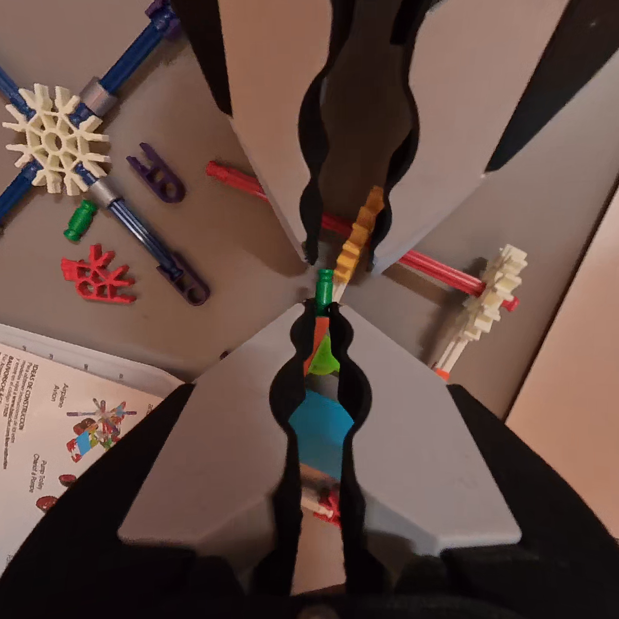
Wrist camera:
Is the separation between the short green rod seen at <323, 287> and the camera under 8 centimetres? no
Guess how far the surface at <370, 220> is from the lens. 15 centimetres
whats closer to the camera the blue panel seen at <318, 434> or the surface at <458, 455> the surface at <458, 455>
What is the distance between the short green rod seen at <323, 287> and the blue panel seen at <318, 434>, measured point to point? 7 centimetres
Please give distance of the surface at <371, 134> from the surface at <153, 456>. 14 centimetres
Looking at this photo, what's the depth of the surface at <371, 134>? 17 centimetres
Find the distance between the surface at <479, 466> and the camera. 7 centimetres
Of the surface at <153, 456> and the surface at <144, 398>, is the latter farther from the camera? yes
